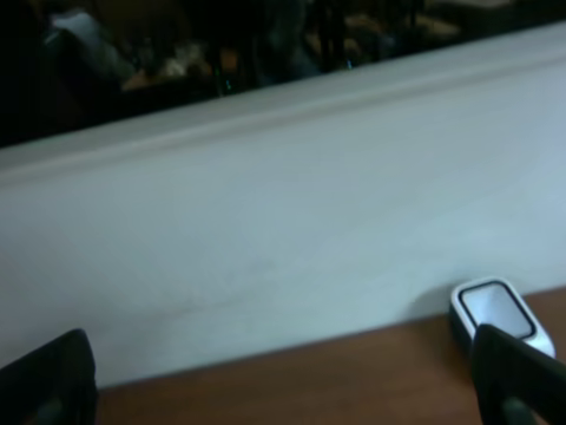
### Say the depth of the point at x=204, y=150.
43.2 cm.

### Tell me how far into the scene the point at x=81, y=128 sits, measured from the camera.
43.5 cm.

### How far do you reckon the point at x=204, y=150 is from the point at x=81, y=128?
14.3 cm.

### More than 3.3 cm between the camera and the point at x=551, y=370?
Yes.

### camera to the point at x=258, y=90 distance pls
42.9 cm.

